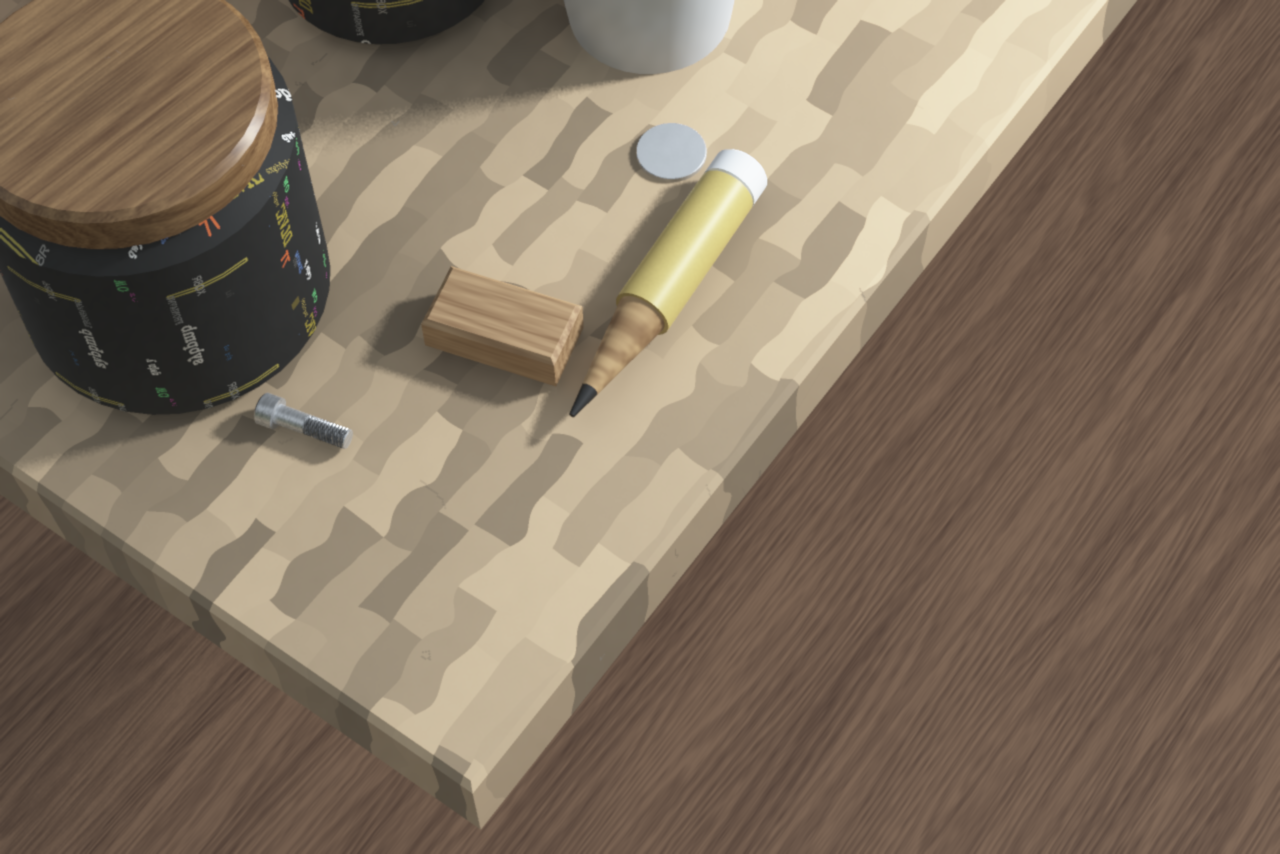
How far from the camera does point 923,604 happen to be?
4.521 feet

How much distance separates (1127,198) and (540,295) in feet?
3.171

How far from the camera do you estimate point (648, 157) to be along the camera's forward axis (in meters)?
0.680

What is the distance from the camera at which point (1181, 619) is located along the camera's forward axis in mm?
1370

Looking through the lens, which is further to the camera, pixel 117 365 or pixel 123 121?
pixel 117 365

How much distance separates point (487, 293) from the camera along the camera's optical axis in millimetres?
642

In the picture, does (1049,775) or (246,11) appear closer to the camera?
(246,11)

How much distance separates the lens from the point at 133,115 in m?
0.575

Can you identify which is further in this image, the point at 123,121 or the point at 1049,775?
the point at 1049,775

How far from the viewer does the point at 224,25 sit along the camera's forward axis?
1.934ft

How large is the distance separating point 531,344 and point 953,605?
2.586 feet

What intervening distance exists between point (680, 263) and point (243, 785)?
2.528 ft

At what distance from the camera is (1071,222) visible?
1.522m

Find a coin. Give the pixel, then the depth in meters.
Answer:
[671,152], 0.681 meters

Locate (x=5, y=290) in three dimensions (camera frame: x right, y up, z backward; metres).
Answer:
(-0.186, 0.040, -0.662)

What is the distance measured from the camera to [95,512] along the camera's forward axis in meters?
0.624

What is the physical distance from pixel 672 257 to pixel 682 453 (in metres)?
0.057

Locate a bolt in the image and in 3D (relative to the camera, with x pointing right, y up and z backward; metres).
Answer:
(299,421), at (-0.095, 0.002, -0.629)

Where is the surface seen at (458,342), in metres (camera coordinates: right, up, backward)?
(-0.051, 0.024, -0.639)
